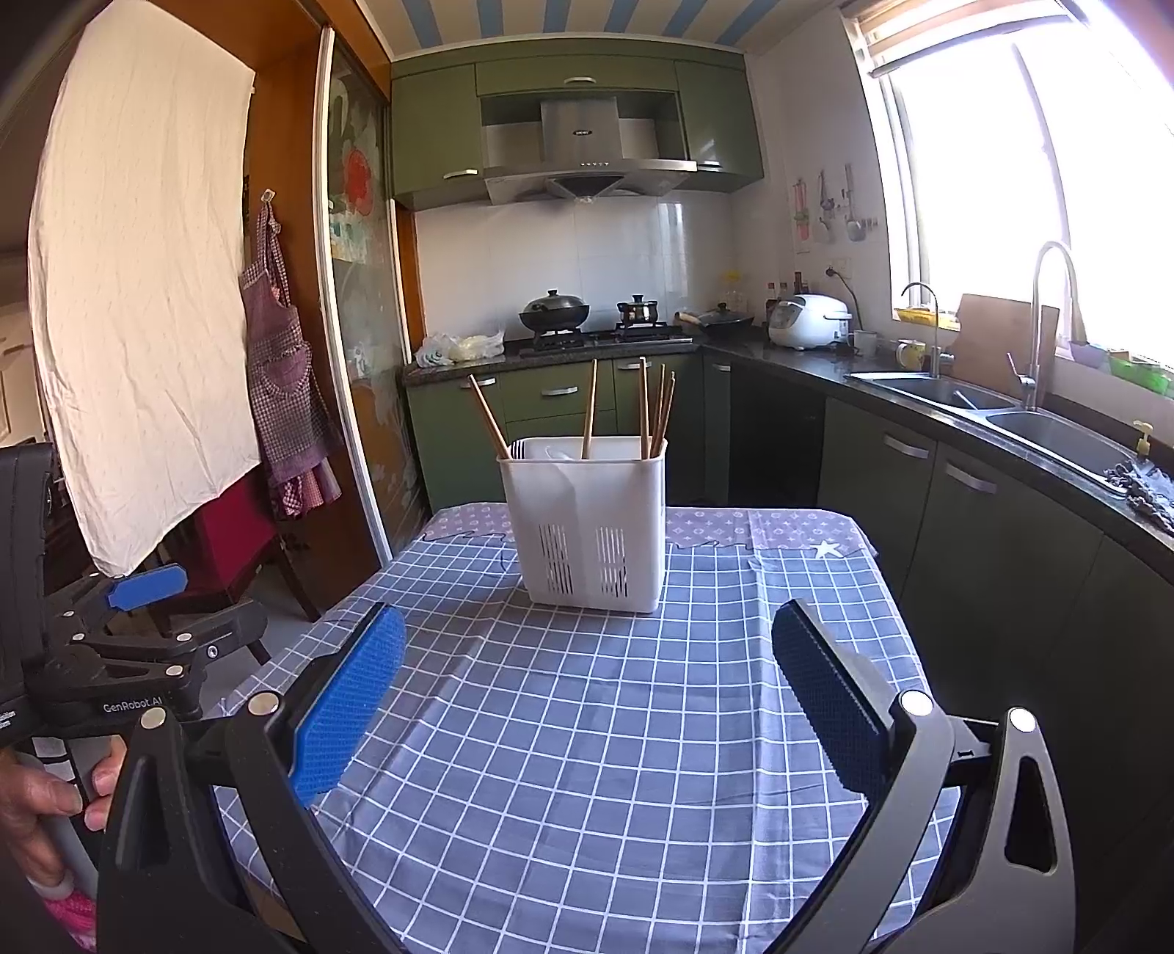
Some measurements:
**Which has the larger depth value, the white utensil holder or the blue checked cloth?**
the white utensil holder

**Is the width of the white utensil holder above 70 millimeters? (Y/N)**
Y

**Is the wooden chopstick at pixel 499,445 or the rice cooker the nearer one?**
the wooden chopstick

